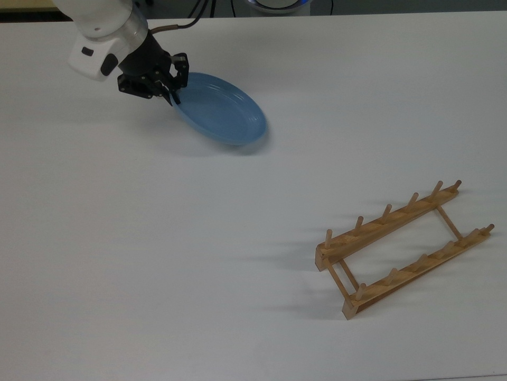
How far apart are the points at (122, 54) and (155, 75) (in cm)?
11.1
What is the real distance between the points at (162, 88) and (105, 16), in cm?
22.1
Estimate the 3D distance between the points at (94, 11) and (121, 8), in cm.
4.1
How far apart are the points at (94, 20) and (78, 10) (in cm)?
2.6
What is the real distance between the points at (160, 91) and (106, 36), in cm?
18.2
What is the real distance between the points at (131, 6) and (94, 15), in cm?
6.1
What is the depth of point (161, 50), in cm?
77.0
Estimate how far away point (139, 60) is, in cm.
73.2
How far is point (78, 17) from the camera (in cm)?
63.4
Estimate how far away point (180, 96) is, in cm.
87.7
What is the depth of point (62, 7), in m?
0.617
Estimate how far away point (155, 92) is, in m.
0.842
